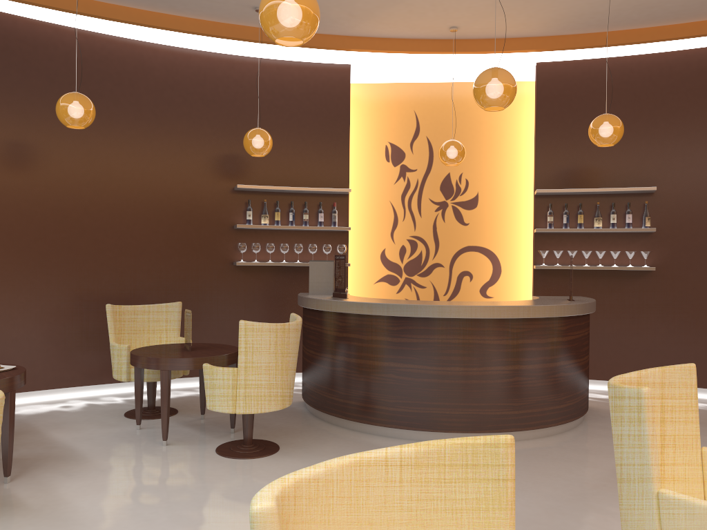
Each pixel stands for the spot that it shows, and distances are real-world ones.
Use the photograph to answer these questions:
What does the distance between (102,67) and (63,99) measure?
1.78 metres

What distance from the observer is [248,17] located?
6474 mm

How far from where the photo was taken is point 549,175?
23.5 feet

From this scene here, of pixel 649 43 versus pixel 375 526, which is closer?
pixel 375 526

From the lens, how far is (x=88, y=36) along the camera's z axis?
250 inches

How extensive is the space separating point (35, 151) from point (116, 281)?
151 cm

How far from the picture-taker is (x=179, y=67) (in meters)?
6.83

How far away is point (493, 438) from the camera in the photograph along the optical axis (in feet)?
4.85

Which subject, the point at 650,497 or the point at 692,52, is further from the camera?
the point at 692,52

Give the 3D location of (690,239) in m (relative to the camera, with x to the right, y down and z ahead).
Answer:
(3.68, -0.28, 6.70)

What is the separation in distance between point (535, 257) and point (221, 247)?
3.67 meters

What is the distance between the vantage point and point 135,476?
403 cm

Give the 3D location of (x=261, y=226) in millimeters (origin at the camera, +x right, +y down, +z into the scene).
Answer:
(-1042, -433, 6925)

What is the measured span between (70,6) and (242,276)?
3246mm

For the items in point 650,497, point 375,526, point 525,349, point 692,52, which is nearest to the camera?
point 375,526

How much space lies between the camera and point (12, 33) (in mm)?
5957

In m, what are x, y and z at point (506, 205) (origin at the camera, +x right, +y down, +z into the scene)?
(1.99, -0.78, 7.98)

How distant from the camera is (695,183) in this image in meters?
6.67

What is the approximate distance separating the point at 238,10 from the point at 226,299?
312 centimetres

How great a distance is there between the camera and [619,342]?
22.8 ft

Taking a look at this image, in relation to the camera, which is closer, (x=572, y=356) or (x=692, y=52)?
(x=572, y=356)

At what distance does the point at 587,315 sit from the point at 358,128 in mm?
4026

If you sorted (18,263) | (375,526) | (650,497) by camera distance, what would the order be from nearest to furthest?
(375,526)
(650,497)
(18,263)
